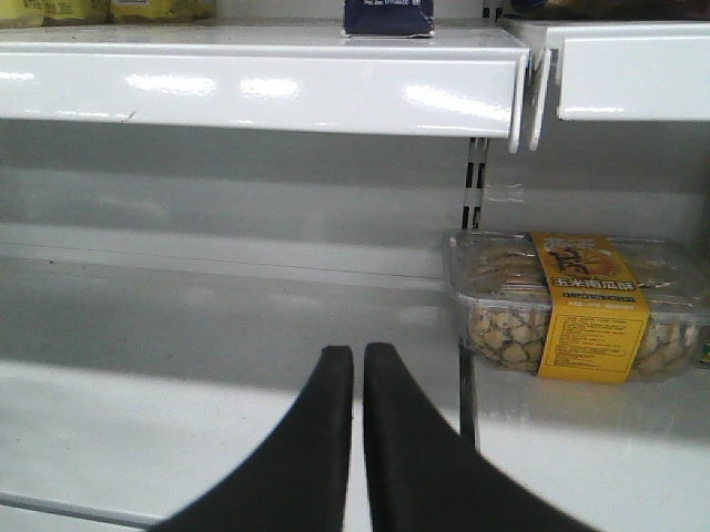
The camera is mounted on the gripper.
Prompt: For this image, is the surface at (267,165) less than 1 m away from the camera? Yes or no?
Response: Yes.

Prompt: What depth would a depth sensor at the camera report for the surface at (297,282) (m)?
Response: Somewhere near 0.670 m.

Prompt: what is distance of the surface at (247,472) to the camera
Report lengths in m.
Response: 0.071 m.

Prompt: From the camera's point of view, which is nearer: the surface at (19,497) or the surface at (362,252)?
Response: The surface at (19,497) sits closer.

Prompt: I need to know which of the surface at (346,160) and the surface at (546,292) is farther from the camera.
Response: The farther one is the surface at (346,160).

